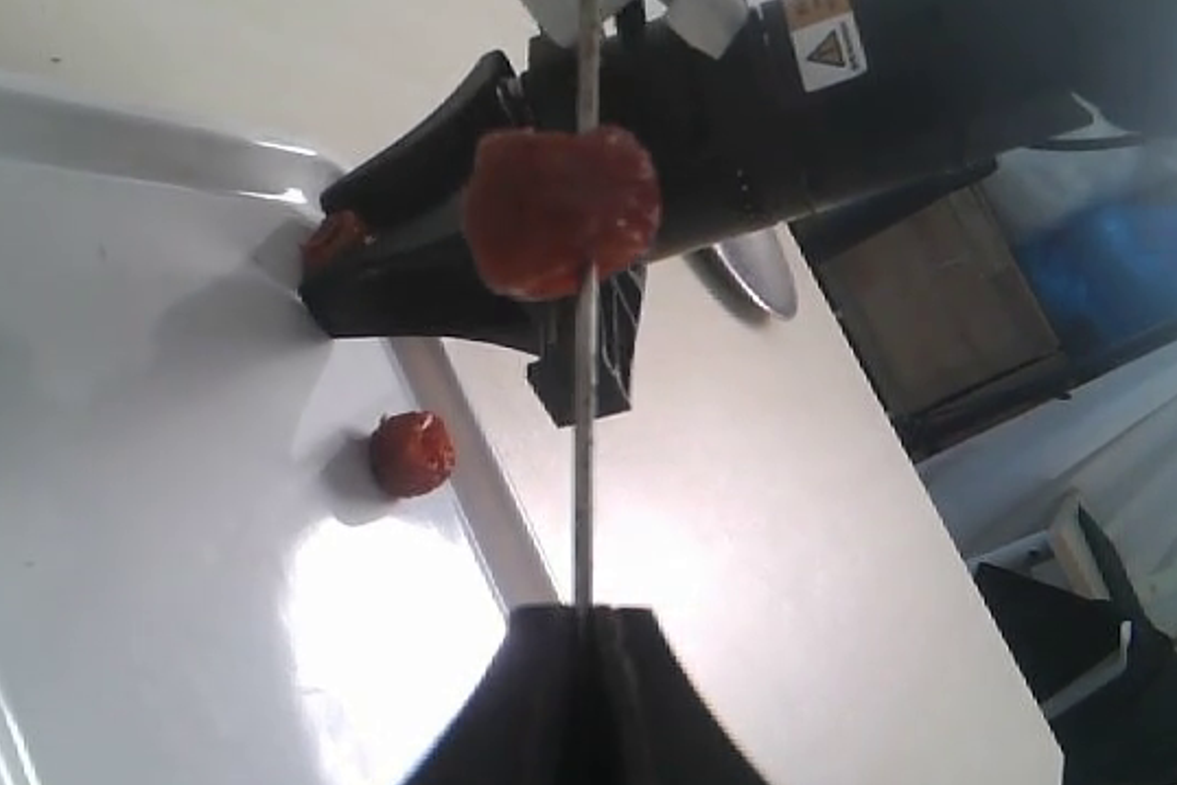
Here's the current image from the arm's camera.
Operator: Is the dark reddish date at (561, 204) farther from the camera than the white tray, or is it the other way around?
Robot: the white tray
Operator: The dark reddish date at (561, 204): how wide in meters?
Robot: approximately 0.02 m
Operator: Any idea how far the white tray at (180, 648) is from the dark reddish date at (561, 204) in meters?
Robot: approximately 0.16 m
